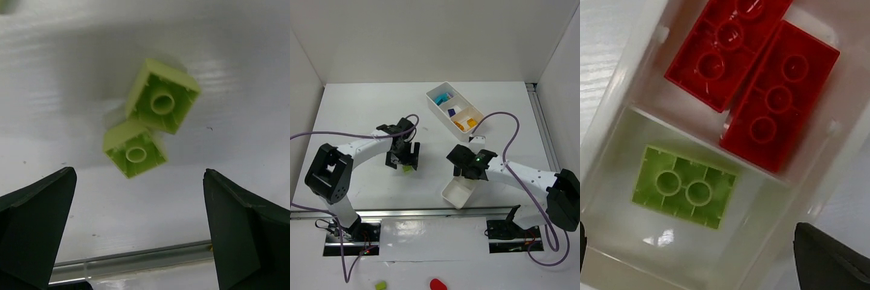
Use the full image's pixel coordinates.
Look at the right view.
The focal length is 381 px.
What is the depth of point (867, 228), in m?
0.23
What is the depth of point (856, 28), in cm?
17.6
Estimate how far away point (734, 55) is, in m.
0.17
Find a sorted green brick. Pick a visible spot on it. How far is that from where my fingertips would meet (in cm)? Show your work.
Where the fingertips would meet: at (687, 231), depth ≈ 14.9 cm
Sorted green brick: at (685, 186), depth ≈ 19.1 cm
Ahead = object depth − fingertip depth = 19.1 − 14.9 = 4.2 cm
Right of the fingertips ≈ -0.3 cm
Down from the fingertips ≈ -1.7 cm
Total distance = √(ahead² + right² + down²) = √(4.2² + (-0.3)² + (-1.7)²) = 4.5 cm
